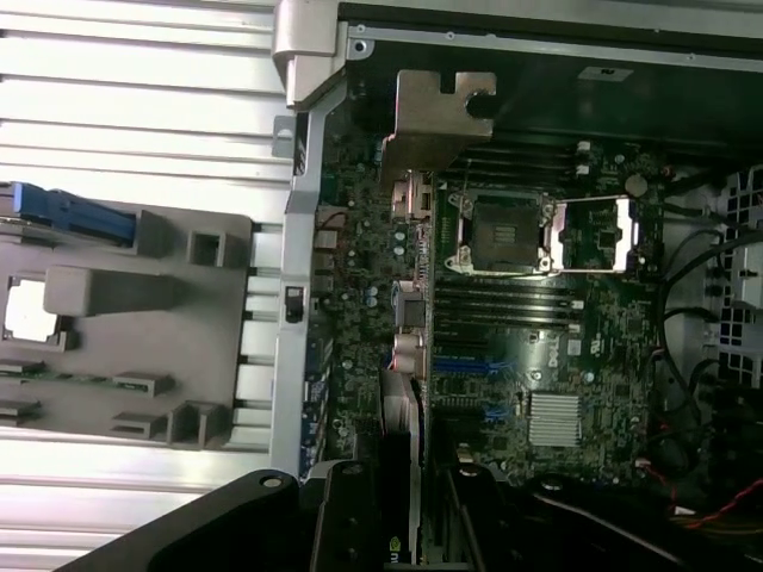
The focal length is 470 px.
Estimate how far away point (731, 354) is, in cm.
40.7
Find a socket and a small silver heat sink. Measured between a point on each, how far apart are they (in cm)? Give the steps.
Socket: pixel (507, 225), depth ≈ 40.8 cm
Small silver heat sink: pixel (553, 418), depth ≈ 40.5 cm
Gap across the image ≈ 17.2 cm
Depth gap = 40.8 - 40.5 = 0.3 cm
Total distance = √(gap across the image² + depth gap²) = √(17.2² + 0.3²) = 17.2 cm
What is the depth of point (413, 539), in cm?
12.5
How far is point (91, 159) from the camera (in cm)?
42.3
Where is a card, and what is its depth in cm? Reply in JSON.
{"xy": [404, 416], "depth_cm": 14.2}
